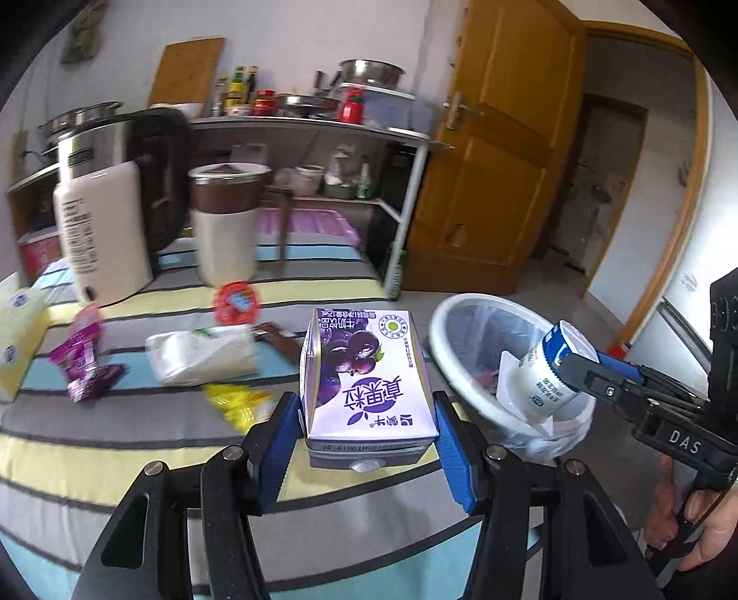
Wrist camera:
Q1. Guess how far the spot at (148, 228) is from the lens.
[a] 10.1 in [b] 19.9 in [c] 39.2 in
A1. a

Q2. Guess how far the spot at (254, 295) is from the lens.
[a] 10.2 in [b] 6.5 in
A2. a

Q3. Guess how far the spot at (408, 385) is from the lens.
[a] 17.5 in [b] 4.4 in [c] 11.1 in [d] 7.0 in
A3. b

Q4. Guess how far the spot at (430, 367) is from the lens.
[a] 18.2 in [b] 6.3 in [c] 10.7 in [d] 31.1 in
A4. c

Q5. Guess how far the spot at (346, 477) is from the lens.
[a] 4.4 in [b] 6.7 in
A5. b

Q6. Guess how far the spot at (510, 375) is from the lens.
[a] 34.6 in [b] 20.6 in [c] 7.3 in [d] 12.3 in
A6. c

